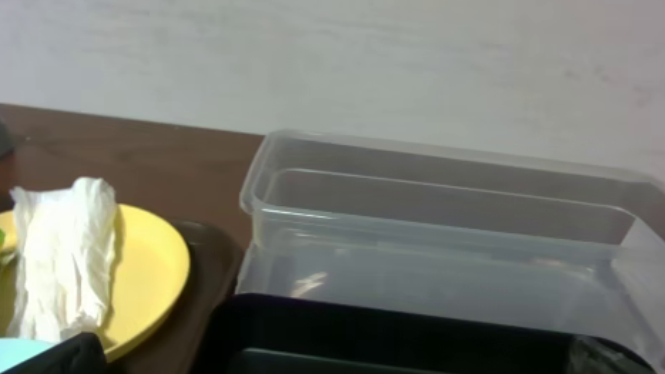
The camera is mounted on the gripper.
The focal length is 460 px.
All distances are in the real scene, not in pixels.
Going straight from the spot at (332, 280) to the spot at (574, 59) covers 444 mm.
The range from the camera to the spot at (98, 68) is 590 mm.
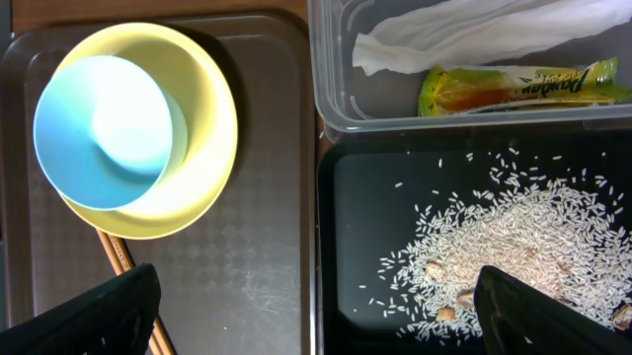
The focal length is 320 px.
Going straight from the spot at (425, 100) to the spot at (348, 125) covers 108 mm.
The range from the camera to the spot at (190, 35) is 285 mm.
